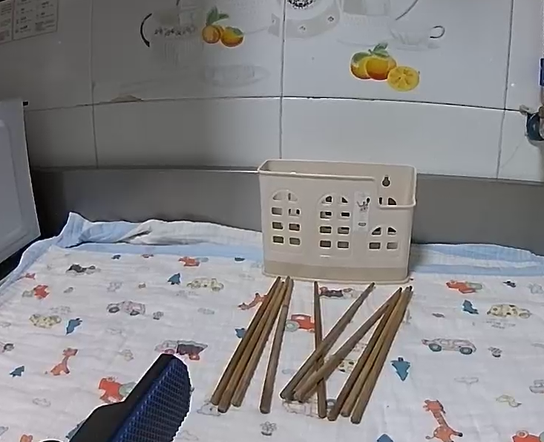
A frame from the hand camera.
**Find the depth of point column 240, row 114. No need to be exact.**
About 27in.

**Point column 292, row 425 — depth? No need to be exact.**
About 14in.

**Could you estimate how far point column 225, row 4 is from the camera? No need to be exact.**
About 25in.

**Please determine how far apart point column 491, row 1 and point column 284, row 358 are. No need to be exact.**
About 22in.

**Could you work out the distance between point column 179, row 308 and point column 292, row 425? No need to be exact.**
About 9in.

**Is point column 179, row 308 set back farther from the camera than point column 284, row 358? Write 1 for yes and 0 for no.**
1

